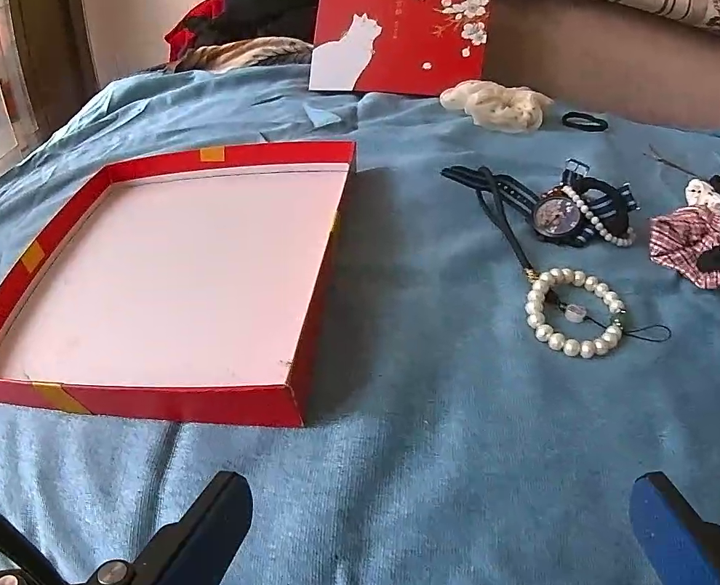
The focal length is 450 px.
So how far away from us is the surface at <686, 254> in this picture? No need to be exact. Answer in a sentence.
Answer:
Along the camera's viewing axis, the surface at <686, 254> is 26 centimeters out.
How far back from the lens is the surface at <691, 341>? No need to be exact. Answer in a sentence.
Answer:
From the look of it, the surface at <691, 341> is 21 centimeters from the camera.
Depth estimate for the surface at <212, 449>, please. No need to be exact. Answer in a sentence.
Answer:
Relative to the camera, the surface at <212, 449> sits at a depth of 19 centimeters.
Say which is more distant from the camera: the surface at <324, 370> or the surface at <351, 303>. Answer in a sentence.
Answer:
Of the surface at <324, 370> and the surface at <351, 303>, the one sitting further away is the surface at <351, 303>.
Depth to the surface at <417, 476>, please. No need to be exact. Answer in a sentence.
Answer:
The camera sees the surface at <417, 476> at a depth of 17 centimeters.
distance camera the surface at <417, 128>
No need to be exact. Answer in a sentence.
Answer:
The surface at <417, 128> has a depth from the camera of 45 centimeters.
